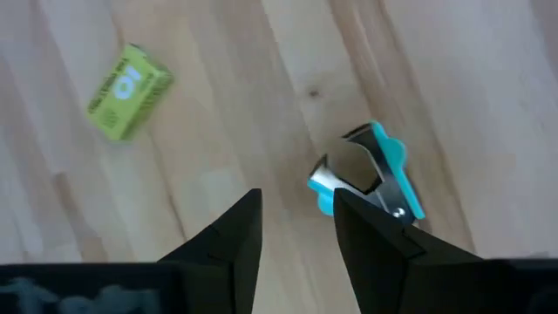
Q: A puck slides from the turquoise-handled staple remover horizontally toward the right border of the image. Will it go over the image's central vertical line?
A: No
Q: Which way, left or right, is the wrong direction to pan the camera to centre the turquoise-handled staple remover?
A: Left
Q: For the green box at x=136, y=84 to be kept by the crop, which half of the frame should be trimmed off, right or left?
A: Right
